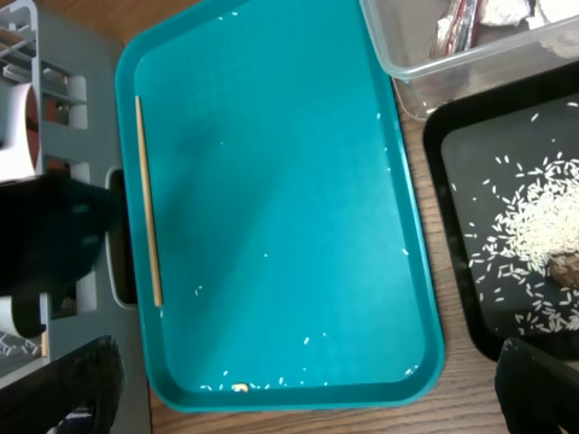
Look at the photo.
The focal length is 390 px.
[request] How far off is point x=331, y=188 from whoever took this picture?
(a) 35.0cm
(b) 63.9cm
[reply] a
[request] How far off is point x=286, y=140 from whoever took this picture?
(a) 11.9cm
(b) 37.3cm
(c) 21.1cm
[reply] b
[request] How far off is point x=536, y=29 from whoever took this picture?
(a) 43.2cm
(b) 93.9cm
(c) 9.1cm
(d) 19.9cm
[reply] d
